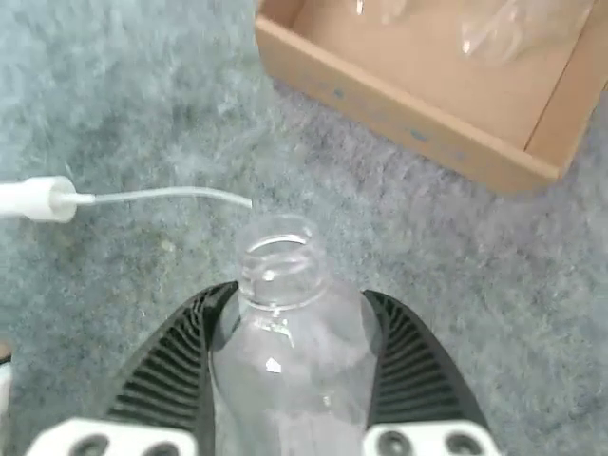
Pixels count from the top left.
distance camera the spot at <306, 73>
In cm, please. It's about 22.1 cm away.
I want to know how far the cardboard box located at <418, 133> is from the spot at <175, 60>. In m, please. I get 0.146 m.
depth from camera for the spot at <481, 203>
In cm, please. Around 24.7 cm.
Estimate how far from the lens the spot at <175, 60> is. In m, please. 0.250 m or so.
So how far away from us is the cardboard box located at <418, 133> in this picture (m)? Close to 0.220 m.
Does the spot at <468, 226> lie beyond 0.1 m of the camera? Yes.
